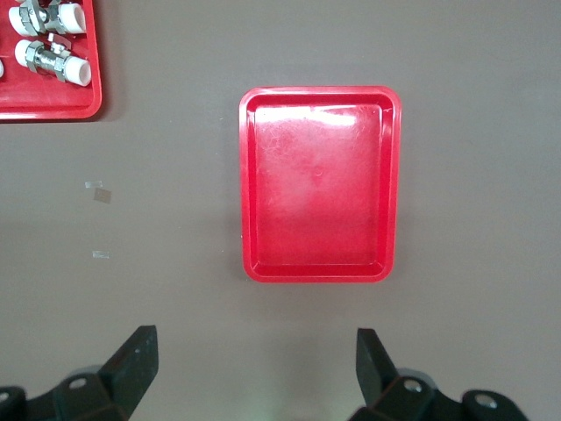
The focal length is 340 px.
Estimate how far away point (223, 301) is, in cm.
64.4
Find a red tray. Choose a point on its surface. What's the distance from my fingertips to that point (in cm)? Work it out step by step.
Where the fingertips would meet: pixel (260, 335), depth ≈ 16.4 cm
Red tray: pixel (322, 271), depth ≈ 60.9 cm
Forward = object depth - fingertip depth = 60.9 - 16.4 = 44.5 cm
Right of the fingertips ≈ 8.1 cm
Down from the fingertips ≈ 4.7 cm
Total distance = √(forward² + right² + down²) = √(44.5² + 8.1² + 4.7²) = 45.5 cm
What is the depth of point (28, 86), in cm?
57.6
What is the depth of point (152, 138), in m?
0.591
